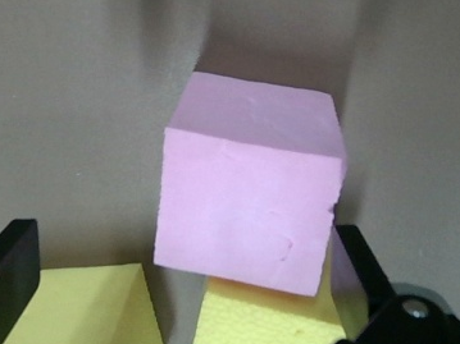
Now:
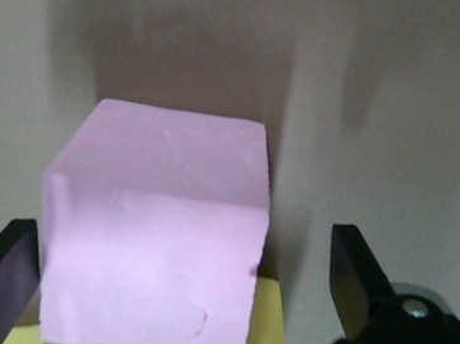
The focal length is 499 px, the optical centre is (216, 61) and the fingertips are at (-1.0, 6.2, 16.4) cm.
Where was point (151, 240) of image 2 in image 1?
[250, 183]
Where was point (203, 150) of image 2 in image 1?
[285, 113]
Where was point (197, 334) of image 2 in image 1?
[283, 259]
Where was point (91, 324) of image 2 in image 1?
[196, 250]
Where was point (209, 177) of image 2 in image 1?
[294, 134]
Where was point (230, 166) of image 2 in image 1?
[309, 126]
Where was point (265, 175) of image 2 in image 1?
[339, 133]
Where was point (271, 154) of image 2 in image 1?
[339, 118]
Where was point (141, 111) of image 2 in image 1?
[228, 83]
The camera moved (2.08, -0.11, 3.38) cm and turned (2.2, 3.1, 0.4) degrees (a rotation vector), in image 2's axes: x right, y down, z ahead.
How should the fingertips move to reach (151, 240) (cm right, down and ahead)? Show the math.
In image 1: (250, 183)
Lens distortion: small
Corrected for the turn = (250, 183) rotated by (-2.2, -3.1, -0.4) degrees = (224, 203)
Disparity in x = 224 − 151 = 73 px
Pixels from centre = 224 − 216 = 8 px
Depth = (focal length × move right − pixels from centre × move ahead) ÷ disparity = (499 × 2.08 − 8 × 3.38) ÷ 73 = (1037.92 − 27.04) ÷ 73 = 1010.88 ÷ 73 = 13.8 cm
Right of the camera = (x − centre x) × depth ÷ focal length = (151 − 216) × 13.8 ÷ 499 = -1.8 cm
Down from the camera = (y − centre y) × depth ÷ focal length = (240 − 61) × 13.8 ÷ 499 = 5.0 cm
Offset = (right, down, depth) − fingertips = (-1.8, 5.0, 13.8) − (-1.0, 6.2, 16.4) = (-0.8, -1.2, -2.6) cm
Between the fingers? maybe
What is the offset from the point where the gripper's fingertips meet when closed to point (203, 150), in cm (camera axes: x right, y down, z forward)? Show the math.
In image 1: (285, 113)
Lens distortion: small
Corrected for the turn = (285, 113) rotated by (-2.2, -3.1, -0.4) degrees = (258, 132)
Disparity in x = 258 − 203 = 55 px
Pixels from centre = 258 − 216 = 42 px
Depth = (focal length × move right − pixels from centre × move ahead) ÷ disparity = (499 × 2.08 − 42 × 3.38) ÷ 55 = (1037.92 − 141.96) ÷ 55 = 895.96 ÷ 55 = 16.3 cm
Right of the camera = (x − centre x) × depth ÷ focal length = (203 − 216) × 16.3 ÷ 499 = -0.4 cm
Down from the camera = (y − centre y) × depth ÷ focal length = (150 − 61) × 16.3 ÷ 499 = 2.9 cm
Offset = (right, down, depth) − fingertips = (-0.4, 2.9, 16.3) − (-1.0, 6.2, 16.4) = (0.6, -3.3, -0.1) cm
Between the fingers? no
